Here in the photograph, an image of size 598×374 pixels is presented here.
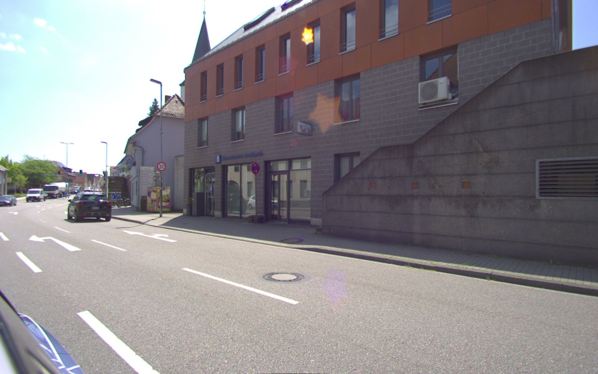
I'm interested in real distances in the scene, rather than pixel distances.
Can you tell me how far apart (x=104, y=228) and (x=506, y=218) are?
48.5 ft

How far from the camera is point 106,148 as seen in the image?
4081cm

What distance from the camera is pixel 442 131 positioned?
7.98m

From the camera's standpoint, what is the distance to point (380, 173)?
9094 mm

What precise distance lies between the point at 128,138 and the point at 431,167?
79.5 feet

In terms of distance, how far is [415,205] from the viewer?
27.6 ft

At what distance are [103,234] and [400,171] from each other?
10.5 metres

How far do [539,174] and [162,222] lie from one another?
51.4 ft

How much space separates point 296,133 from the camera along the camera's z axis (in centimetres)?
1403

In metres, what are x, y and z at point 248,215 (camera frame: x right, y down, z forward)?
(-2.47, 1.52, 16.75)

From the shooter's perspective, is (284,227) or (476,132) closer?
(476,132)

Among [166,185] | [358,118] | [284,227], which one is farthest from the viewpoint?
[166,185]

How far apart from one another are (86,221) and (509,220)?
1901 cm

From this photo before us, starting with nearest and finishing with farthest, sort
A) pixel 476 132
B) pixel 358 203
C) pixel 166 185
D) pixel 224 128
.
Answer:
pixel 476 132
pixel 358 203
pixel 224 128
pixel 166 185

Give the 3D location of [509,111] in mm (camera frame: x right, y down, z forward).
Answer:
(4853, -1634, 7025)

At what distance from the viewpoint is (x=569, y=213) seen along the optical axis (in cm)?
632

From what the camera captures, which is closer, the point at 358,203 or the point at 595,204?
the point at 595,204

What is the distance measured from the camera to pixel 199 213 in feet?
62.8

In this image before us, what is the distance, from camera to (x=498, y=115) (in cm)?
718

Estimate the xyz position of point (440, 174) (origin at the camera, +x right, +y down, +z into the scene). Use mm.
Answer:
(3737, -287, 7951)

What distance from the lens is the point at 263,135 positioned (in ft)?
50.8

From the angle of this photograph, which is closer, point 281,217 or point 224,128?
point 281,217

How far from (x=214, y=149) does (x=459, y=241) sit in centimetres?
1424
